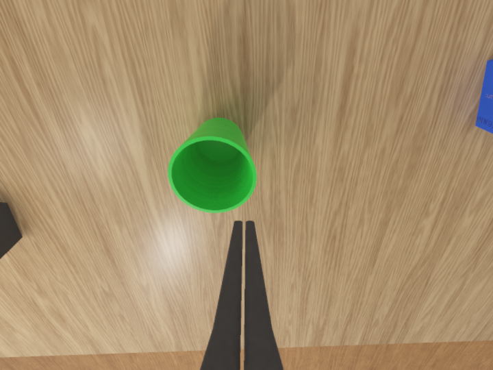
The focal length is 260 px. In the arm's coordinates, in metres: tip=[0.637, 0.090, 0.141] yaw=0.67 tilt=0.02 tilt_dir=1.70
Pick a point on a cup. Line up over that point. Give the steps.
Cup: pixel (213, 168)
Going straight down, the gripper lands at: (243, 108)
Error right in the picture ≈ -0.032 m
Error up in the picture ≈ -0.059 m
Picture right, in the arm's axes = (cos(yaw), sin(yaw)) = (cos(0.67), sin(0.67)) = (0.784, 0.621)
Picture up, in the arm's axes = (-sin(yaw), cos(yaw)) = (-0.621, 0.784)
Move = error right × picture right + error up × picture up = -0.032 × (0.784, 0.621) + (-0.059) × (-0.621, 0.784) = (0.012, -0.066) m
Target = tip + move = (0.637, 0.090) + (0.012, -0.066) = (0.649, 0.024) m
Length of the move = √(0.012² + (-0.066)²) = 0.067 m
Lined up before the move (within 0.02 m)? 0.067 ≥ 0.02, so no
